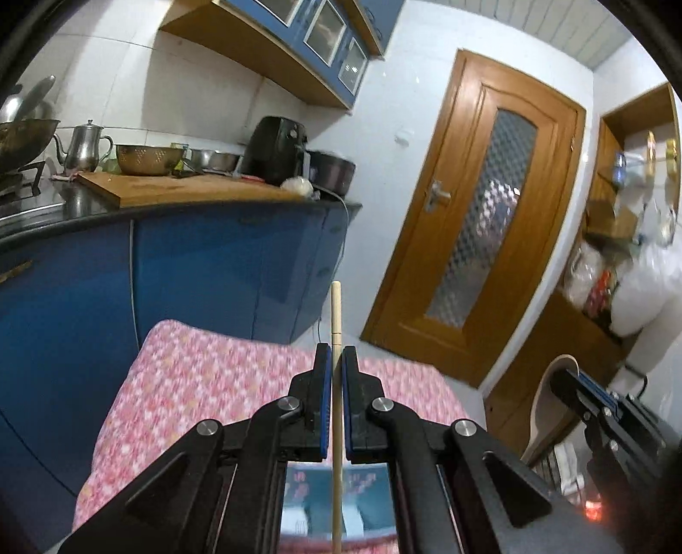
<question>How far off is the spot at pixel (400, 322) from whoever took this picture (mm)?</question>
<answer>1545 millimetres.</answer>
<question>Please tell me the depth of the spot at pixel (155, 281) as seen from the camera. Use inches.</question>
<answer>17.2 inches.</answer>
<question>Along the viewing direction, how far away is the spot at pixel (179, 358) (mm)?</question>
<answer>340 millimetres.</answer>
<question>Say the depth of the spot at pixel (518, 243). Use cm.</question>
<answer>121.6 centimetres.</answer>
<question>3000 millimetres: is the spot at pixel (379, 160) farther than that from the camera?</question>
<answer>No.</answer>
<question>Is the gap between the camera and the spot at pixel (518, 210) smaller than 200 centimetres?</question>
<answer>Yes.</answer>
